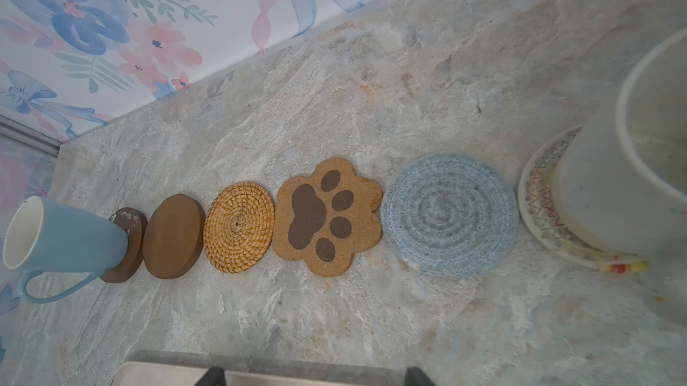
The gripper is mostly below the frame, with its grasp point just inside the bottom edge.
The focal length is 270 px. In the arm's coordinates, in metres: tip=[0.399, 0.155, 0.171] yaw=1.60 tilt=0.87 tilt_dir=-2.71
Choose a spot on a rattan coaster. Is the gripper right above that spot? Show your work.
Rattan coaster: at (238, 233)
Spot straight below the gripper: (385, 346)
Gap right in the picture: about -0.164 m
Gap up in the picture: about 0.115 m
Picture right, in the arm's axes = (cos(yaw), sin(yaw)) = (cos(1.60), sin(1.60)) = (-0.029, 1.000)
Picture up, in the arm's axes = (-sin(yaw), cos(yaw)) = (-1.000, -0.029)
Move = gap right * picture right + gap up * picture up = -0.164 * (-0.029, 1.000) + 0.115 * (-1.000, -0.029) = (-0.110, -0.167) m
Target = tip + move = (0.399, 0.155) + (-0.110, -0.167) = (0.289, -0.012) m
Length of the move = sqrt((-0.110)^2 + (-0.167)^2) = 0.200 m
Lined up (within 0.02 m)? 0.200 >= 0.02, so no
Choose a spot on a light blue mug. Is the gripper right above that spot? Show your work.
Light blue mug: at (59, 237)
Spot straight below the gripper: (385, 346)
Gap right in the picture: about -0.353 m
Gap up in the picture: about 0.109 m
Picture right, in the arm's axes = (cos(yaw), sin(yaw)) = (cos(1.60), sin(1.60)) = (-0.029, 1.000)
Picture up, in the arm's axes = (-sin(yaw), cos(yaw)) = (-1.000, -0.029)
Move = gap right * picture right + gap up * picture up = -0.353 * (-0.029, 1.000) + 0.109 * (-1.000, -0.029) = (-0.099, -0.356) m
Target = tip + move = (0.399, 0.155) + (-0.099, -0.356) = (0.300, -0.201) m
Length of the move = sqrt((-0.099)^2 + (-0.356)^2) = 0.370 m
Lined up (within 0.02 m)? 0.370 >= 0.02, so no
